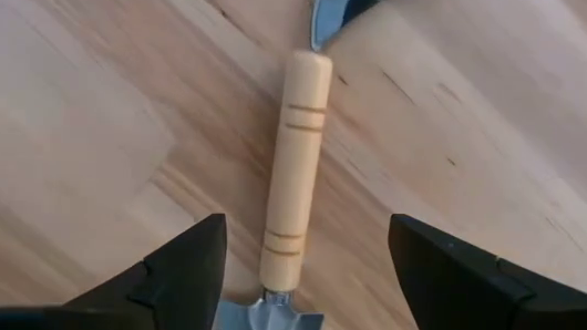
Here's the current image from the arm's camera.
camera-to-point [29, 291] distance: 16.3 cm
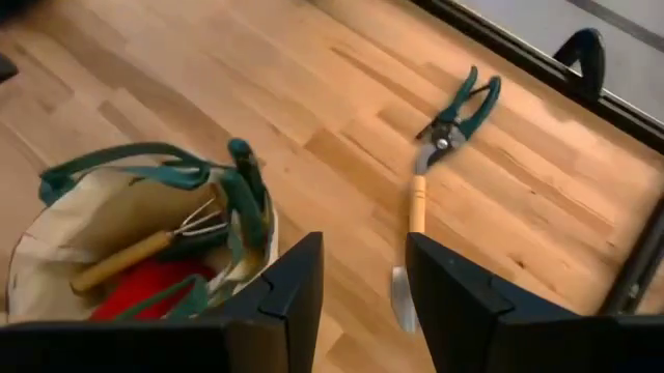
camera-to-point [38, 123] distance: 43.4 cm
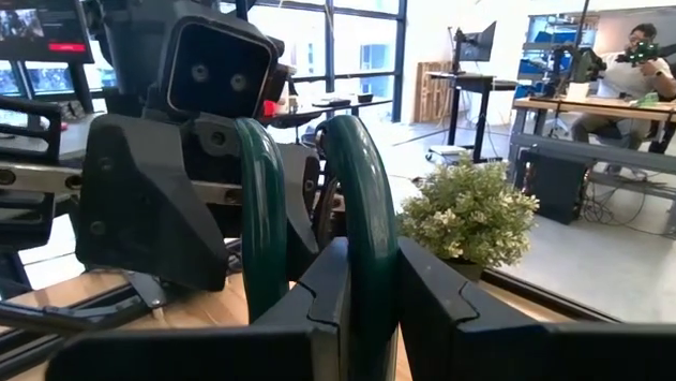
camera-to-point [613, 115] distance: 230.2 cm
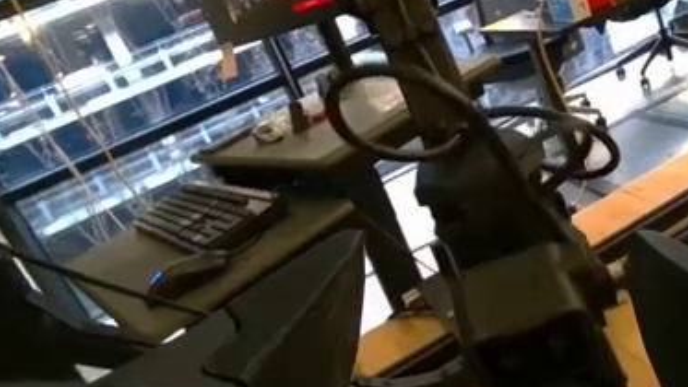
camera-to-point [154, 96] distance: 356.9 cm
